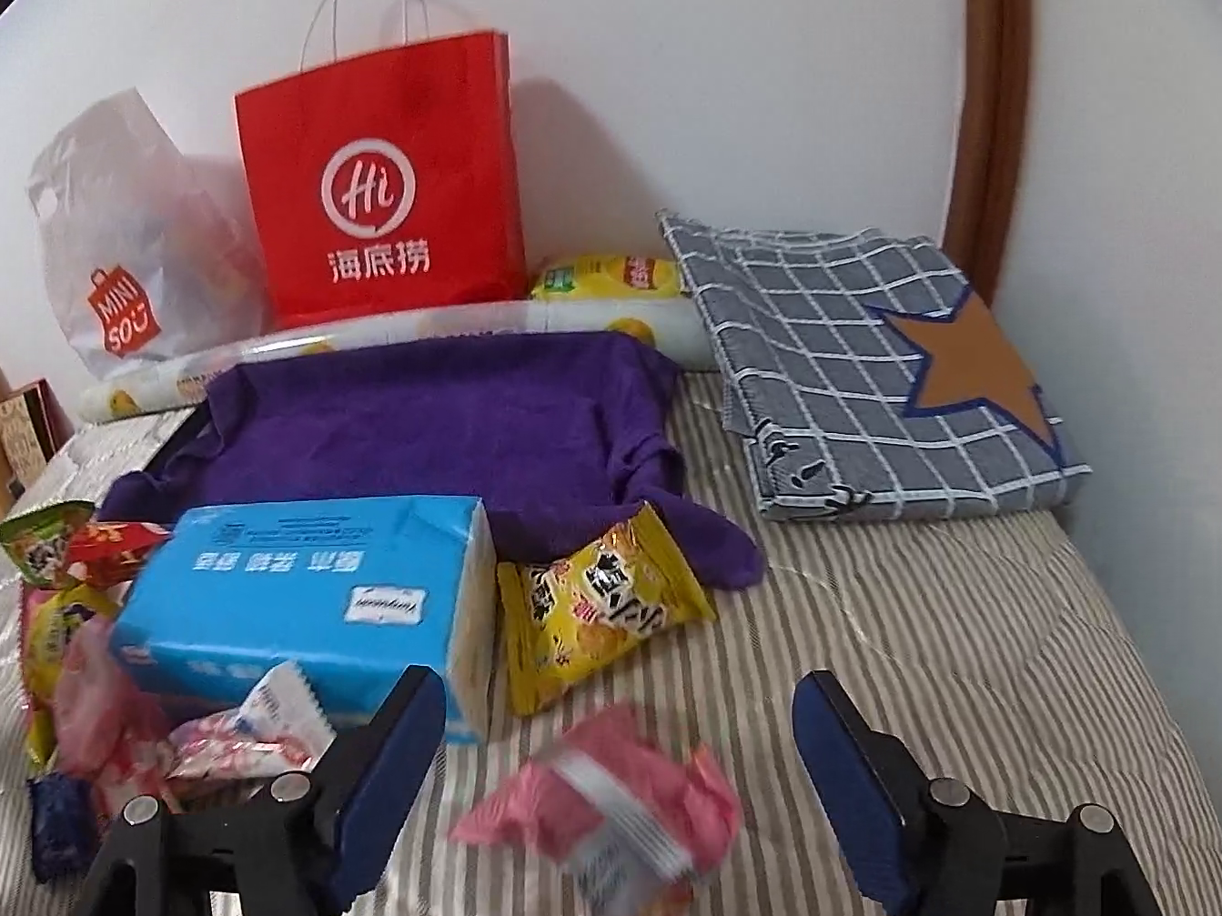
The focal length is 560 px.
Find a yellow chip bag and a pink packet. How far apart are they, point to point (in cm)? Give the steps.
Yellow chip bag: at (578, 610), depth ~ 20.1 cm
Pink packet: at (639, 824), depth ~ 12.5 cm
Gap in the image plane ~ 4.7 cm
Depth gap = 20.1 - 12.5 = 7.6 cm
Straight-line distance = sqrt(gap in the image plane**2 + depth gap**2) = sqrt(4.7**2 + 7.6**2) = 8.9 cm
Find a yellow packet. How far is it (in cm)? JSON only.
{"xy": [608, 277], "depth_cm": 46.3}
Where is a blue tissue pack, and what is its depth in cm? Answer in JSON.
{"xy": [356, 590], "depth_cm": 17.4}
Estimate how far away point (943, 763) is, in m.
0.184
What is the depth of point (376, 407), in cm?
37.5
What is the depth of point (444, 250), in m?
0.393
